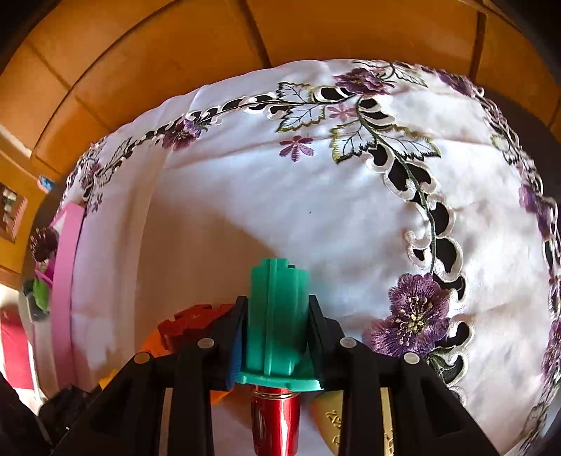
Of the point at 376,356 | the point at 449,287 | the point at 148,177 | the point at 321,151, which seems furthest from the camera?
the point at 148,177

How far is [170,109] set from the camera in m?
0.246

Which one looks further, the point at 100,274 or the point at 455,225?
the point at 100,274

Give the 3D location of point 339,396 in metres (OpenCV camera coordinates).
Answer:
(0.030, 0.071, 0.080)

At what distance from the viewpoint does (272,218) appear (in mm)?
145

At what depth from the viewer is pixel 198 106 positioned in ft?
0.730

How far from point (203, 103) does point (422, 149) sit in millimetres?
252

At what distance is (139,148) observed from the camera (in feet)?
0.746

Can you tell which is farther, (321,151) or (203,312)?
(321,151)

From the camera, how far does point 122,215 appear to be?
0.613 feet

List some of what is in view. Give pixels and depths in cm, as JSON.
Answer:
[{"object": "red cylinder", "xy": [276, 417], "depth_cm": 8.0}]

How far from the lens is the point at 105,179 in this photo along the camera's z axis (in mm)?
230

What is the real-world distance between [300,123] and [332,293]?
14.4cm

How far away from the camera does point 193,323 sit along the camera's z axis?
0.103 m

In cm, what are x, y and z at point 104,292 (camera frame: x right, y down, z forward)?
(-17.0, 4.7, 16.1)

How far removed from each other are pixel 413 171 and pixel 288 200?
9.8 cm

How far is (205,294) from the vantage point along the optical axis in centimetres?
13.8

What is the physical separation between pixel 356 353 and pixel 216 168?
6.61 inches
